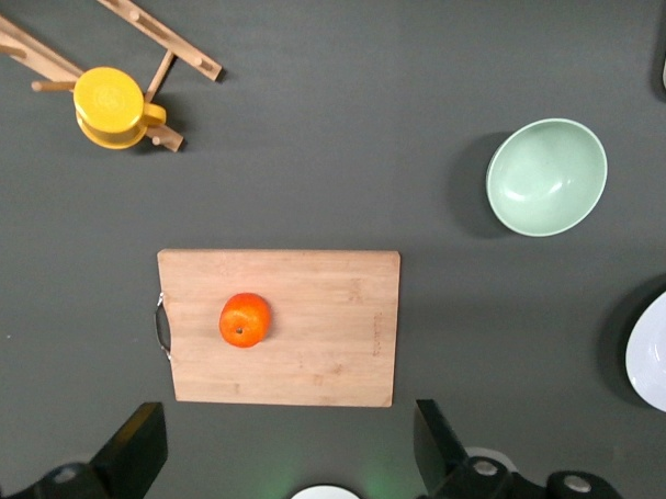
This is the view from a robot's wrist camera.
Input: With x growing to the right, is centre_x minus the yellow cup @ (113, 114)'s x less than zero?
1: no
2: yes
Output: 1: no
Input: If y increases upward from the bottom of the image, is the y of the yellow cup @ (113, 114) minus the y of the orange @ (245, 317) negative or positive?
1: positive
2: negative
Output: 1: positive
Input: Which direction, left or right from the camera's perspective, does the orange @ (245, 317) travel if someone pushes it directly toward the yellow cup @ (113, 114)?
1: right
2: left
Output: 2: left
